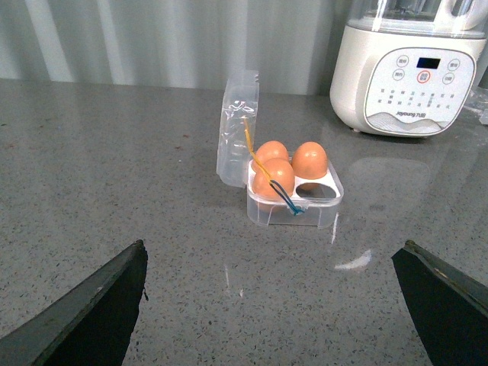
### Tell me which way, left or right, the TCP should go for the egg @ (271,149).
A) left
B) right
B

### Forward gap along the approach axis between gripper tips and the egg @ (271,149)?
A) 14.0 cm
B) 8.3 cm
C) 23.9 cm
C

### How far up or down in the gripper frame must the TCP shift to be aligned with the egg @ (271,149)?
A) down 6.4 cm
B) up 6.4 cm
A

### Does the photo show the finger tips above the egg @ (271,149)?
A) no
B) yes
A

